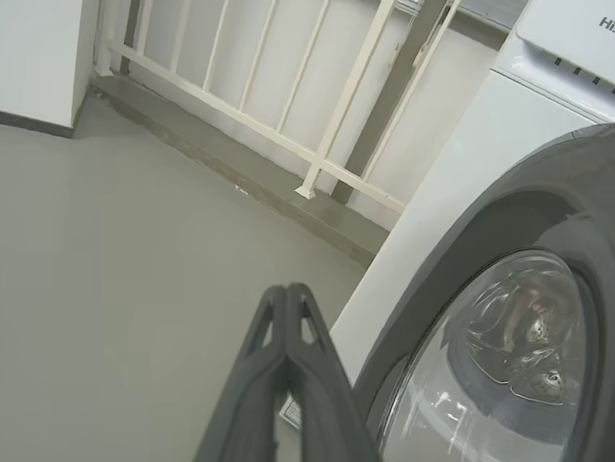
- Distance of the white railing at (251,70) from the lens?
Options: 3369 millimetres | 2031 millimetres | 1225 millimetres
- 1225 millimetres
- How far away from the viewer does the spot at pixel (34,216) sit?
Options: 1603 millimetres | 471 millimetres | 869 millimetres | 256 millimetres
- 869 millimetres
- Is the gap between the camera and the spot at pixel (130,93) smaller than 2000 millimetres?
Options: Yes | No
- Yes
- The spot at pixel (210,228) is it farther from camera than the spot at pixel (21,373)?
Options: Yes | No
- Yes
